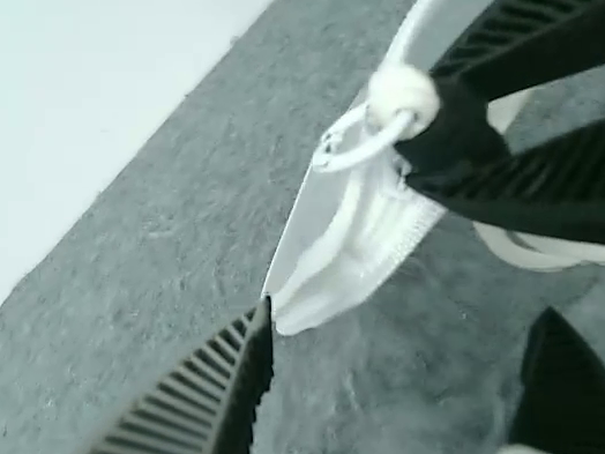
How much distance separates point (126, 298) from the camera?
1.249ft

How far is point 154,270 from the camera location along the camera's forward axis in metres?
0.373

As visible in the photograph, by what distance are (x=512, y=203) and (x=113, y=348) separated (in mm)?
342

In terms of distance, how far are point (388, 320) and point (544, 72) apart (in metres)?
0.181

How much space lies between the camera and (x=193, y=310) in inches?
13.17

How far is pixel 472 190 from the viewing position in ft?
0.304

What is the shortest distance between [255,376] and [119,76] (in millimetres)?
409

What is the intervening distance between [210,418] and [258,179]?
0.269 m

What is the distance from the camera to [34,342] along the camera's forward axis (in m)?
0.419

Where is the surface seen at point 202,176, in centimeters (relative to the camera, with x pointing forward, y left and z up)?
(37.9, 7.2, 3.7)

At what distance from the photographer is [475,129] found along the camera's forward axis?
0.321ft

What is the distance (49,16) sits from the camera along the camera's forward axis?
1.323 ft

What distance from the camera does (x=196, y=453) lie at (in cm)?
7.9

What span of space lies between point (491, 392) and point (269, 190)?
7.11 inches

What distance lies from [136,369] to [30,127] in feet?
0.743

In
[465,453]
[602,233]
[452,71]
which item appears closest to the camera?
[602,233]

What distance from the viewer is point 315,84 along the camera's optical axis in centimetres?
35.5

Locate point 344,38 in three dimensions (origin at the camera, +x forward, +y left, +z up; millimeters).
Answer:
(359, -29, 130)

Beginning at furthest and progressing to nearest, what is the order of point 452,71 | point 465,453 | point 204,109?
point 204,109
point 465,453
point 452,71

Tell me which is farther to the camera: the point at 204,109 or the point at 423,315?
the point at 204,109

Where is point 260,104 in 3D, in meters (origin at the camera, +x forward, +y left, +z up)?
(0.377, 0.030, 0.088)

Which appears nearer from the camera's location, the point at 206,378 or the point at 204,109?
the point at 206,378

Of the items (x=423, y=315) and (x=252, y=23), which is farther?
(x=252, y=23)
